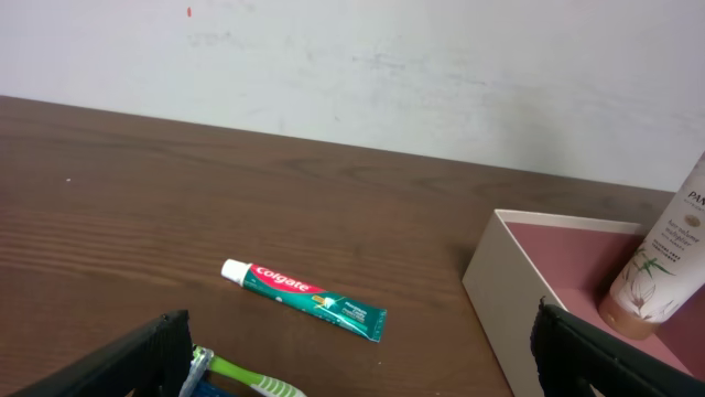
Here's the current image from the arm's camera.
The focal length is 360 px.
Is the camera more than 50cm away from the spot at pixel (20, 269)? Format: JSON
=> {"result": false}
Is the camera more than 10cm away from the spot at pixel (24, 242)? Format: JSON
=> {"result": true}
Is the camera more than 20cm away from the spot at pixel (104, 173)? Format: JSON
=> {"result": true}
